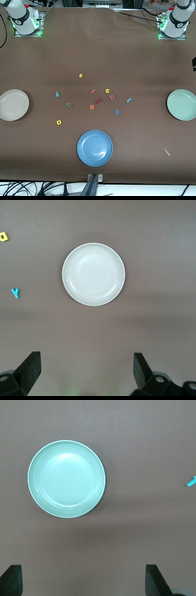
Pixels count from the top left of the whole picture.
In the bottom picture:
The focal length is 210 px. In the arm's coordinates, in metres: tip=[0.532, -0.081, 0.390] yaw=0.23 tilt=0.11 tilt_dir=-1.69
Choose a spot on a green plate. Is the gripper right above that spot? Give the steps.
Green plate: at (66, 478)
Where the gripper would land: (99, 485)
Offset right in the image ~ -0.085 m
Offset up in the image ~ 0.019 m
Image right, in the arm's axes = (cos(yaw), sin(yaw)) = (cos(0.23), sin(0.23)) = (0.974, 0.228)
Image up, in the arm's axes = (-sin(yaw), cos(yaw)) = (-0.228, 0.974)
Move = offset right * image right + offset up * image up = -0.085 * (0.974, 0.228) + 0.019 * (-0.228, 0.974) = (-0.087, -0.001) m
Target = tip + move = (0.532, -0.081) + (-0.087, -0.001) = (0.445, -0.082) m
Distance to move = sqrt((-0.087)**2 + (-0.001)**2) = 0.087 m
Lined up (within 0.02 m)? 0.087 >= 0.02, so no
